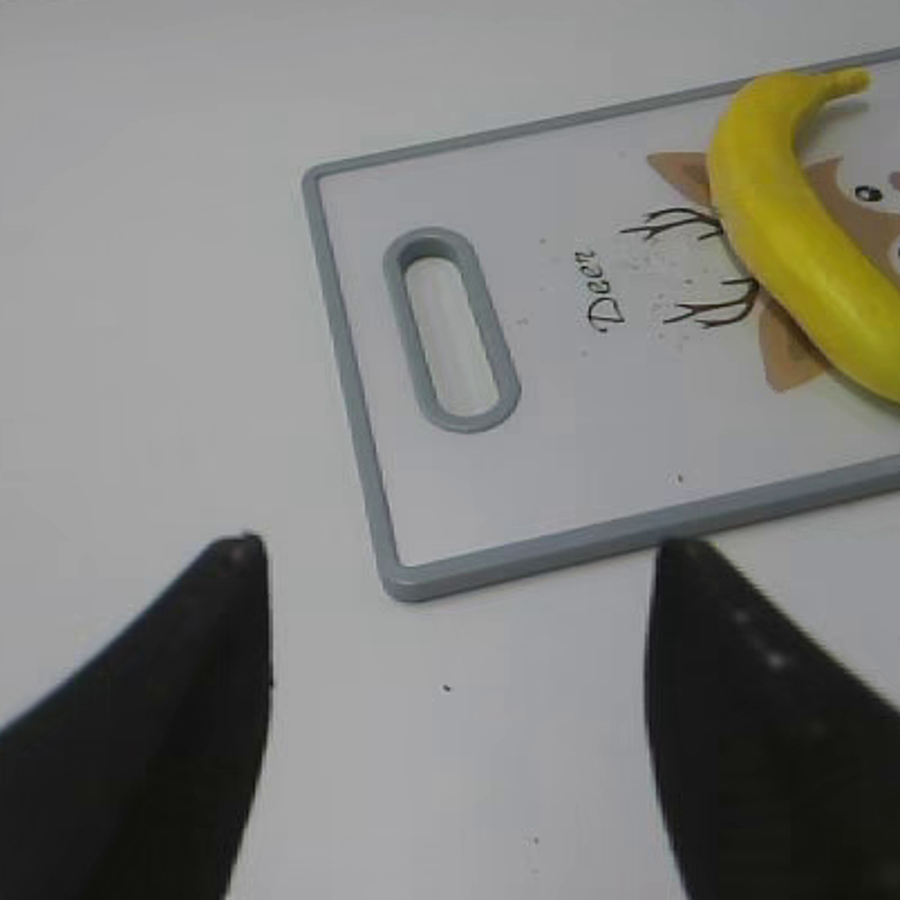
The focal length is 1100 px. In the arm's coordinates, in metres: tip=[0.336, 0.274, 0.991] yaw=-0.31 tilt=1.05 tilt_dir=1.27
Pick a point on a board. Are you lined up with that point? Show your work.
Board: at (354, 386)
Where the gripper would land if it went straight down: below the image
Offset right in the image ≈ -0.042 m
Offset up in the image ≈ 0.205 m
Image right, in the arm's axes = (cos(yaw), sin(yaw)) = (cos(-0.31), sin(-0.31)) = (0.952, -0.305)
Image up, in the arm's axes = (-sin(yaw), cos(yaw)) = (0.305, 0.952)
Move = offset right · image right + offset up · image up = -0.042 · (0.952, -0.305) + 0.205 · (0.305, 0.952) = (0.023, 0.208) m
Target = tip + move = (0.336, 0.274) + (0.023, 0.208) = (0.359, 0.482) m
Distance to move = √(0.023² + 0.208²) = 0.209 m
Lined up (within 0.02 m)? 0.209 ≥ 0.02, so no
